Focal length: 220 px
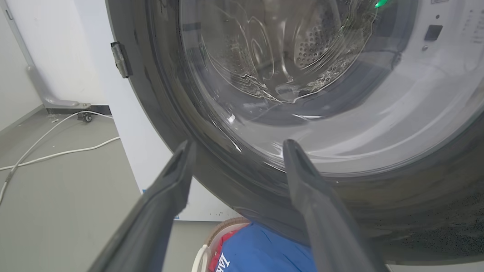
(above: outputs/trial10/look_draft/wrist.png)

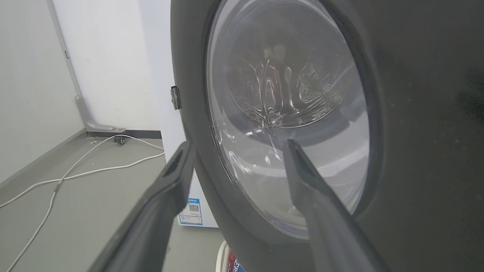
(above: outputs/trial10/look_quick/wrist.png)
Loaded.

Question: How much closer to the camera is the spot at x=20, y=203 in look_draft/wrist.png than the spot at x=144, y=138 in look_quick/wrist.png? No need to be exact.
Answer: 59 cm

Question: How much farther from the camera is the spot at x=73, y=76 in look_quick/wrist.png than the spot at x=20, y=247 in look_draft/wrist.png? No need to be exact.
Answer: 55 cm

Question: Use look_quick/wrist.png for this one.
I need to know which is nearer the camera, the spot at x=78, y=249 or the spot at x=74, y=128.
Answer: the spot at x=78, y=249

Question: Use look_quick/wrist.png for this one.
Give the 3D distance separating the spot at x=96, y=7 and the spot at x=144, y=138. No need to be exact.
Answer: 66 cm

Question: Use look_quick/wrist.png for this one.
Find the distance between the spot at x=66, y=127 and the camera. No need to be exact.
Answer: 109 cm

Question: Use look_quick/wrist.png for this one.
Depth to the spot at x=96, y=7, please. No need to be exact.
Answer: 93 cm

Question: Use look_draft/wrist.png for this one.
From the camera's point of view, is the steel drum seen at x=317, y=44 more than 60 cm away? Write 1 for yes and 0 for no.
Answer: 0

